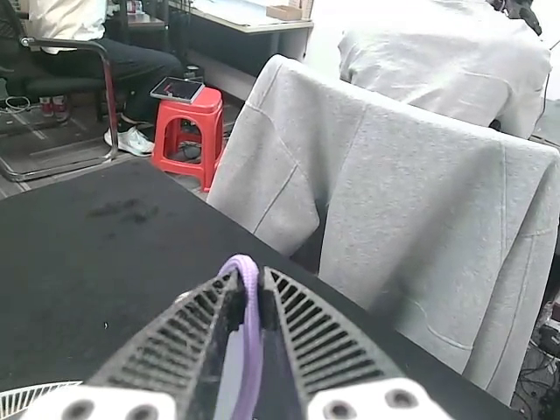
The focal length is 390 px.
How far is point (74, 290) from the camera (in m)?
0.527
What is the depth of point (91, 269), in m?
0.561
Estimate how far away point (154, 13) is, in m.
2.148
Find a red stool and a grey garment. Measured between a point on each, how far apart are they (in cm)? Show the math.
Red stool: pixel (185, 109), depth: about 179.5 cm
Grey garment: pixel (393, 200), depth: about 61.6 cm
Difference across the image: about 72.6 cm
Depth difference = 179.5 - 61.6 = 117.9 cm
Straight-line distance = sqrt(difference across the image^2 + depth difference^2) = sqrt(72.6^2 + 117.9^2) = 138.5 cm
